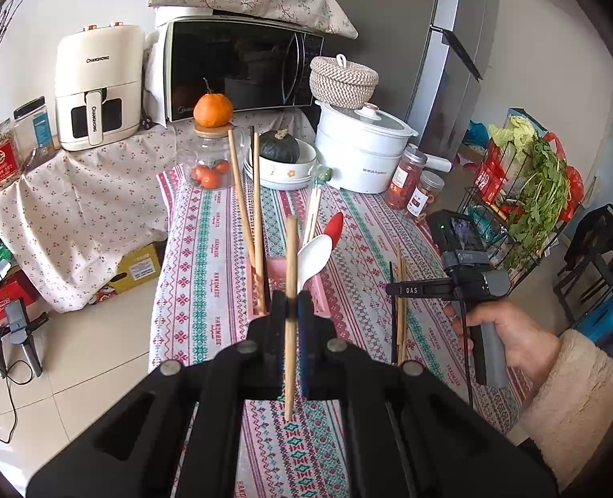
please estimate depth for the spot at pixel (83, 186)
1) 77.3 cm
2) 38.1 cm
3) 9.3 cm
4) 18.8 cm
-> 2
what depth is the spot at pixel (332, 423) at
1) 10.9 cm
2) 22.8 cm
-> 2
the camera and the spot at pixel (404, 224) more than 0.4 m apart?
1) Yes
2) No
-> 1
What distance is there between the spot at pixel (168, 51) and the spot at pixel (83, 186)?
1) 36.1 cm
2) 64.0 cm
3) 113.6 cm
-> 1
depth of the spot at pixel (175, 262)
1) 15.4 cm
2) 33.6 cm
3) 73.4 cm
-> 2
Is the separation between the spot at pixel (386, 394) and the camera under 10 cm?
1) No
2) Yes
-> 2
